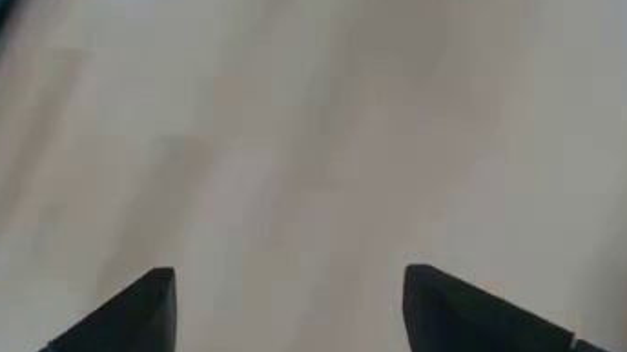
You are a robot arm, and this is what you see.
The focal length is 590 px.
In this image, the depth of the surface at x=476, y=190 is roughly 0.36 metres.
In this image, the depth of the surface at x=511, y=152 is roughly 0.36 metres.
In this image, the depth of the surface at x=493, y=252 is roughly 0.35 metres.
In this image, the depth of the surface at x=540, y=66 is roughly 0.38 metres.
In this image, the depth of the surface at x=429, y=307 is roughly 0.10 metres.
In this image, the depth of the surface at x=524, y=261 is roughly 0.34 metres.
